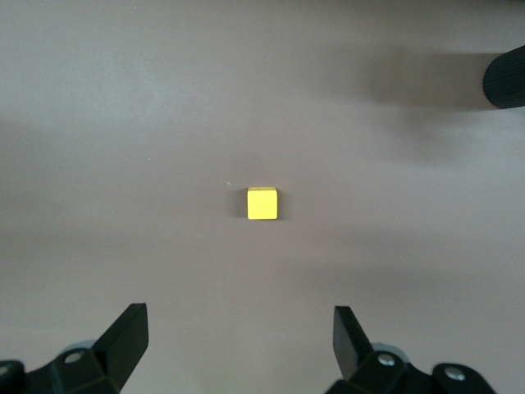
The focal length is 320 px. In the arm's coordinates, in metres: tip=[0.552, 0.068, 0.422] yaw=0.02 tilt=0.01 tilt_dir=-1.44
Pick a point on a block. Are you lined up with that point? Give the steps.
Block: pixel (262, 204)
Going straight down, the gripper lands at: (255, 205)
Error right in the picture ~ 0.012 m
Error up in the picture ~ 0.000 m
Picture right, in the arm's axes = (cos(yaw), sin(yaw)) = (cos(0.02), sin(0.02)) = (1.000, 0.020)
Picture up, in the arm's axes = (-sin(yaw), cos(yaw)) = (-0.020, 1.000)
Move = error right * picture right + error up * picture up = 0.012 * (1.000, 0.020) + 0.000 * (-0.020, 1.000) = (0.012, 0.000) m
New position = tip + move = (0.552, 0.068) + (0.012, 0.000) = (0.564, 0.068) m
Length of the move = sqrt(0.012**2 + 0.000**2) = 0.012 m
Lined up (within 0.02 m)? 0.012 < 0.02, so yes
